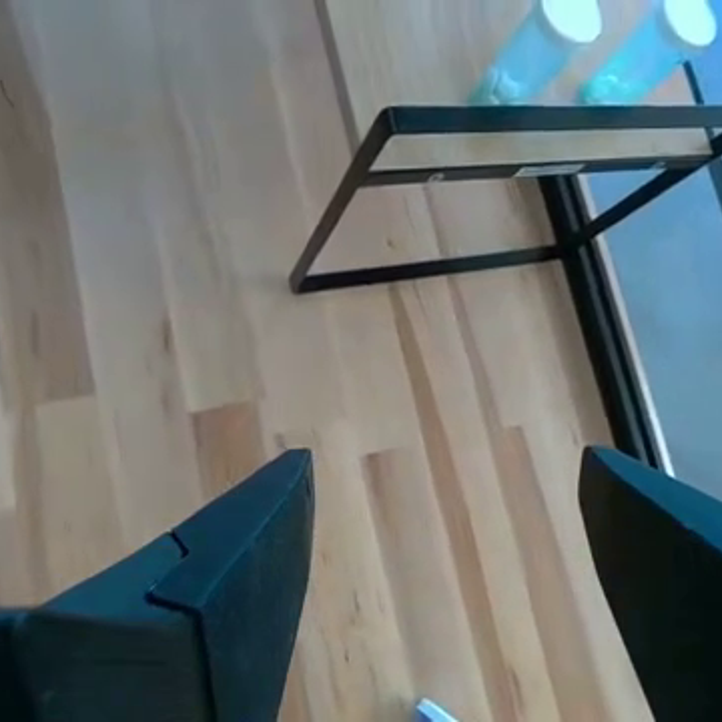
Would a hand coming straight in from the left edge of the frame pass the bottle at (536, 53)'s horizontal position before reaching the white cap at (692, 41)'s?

yes

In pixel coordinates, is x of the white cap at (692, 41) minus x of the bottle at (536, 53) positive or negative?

positive

